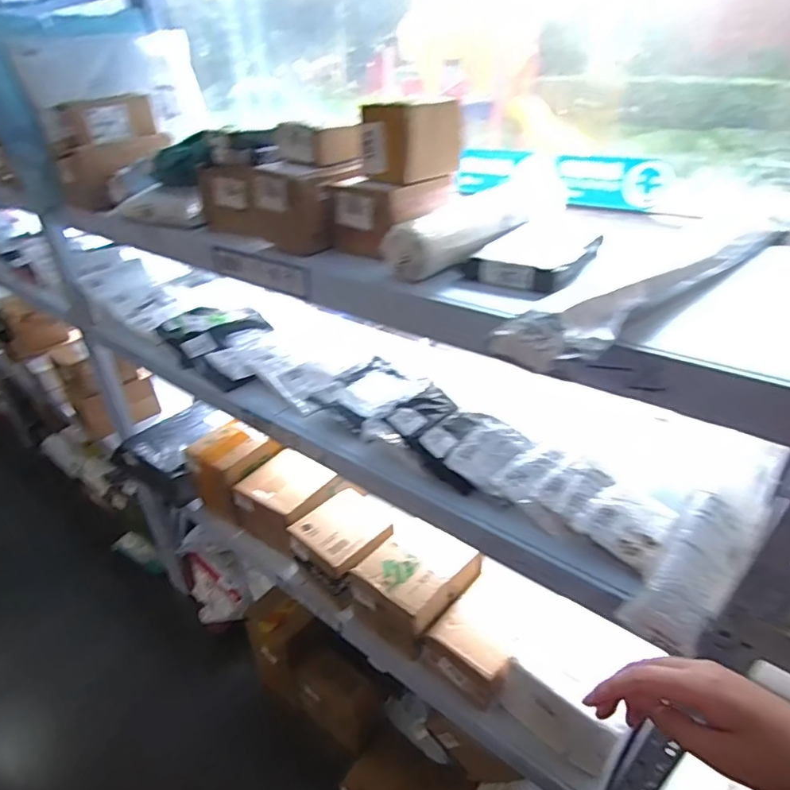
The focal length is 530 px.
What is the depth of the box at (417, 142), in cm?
69.6
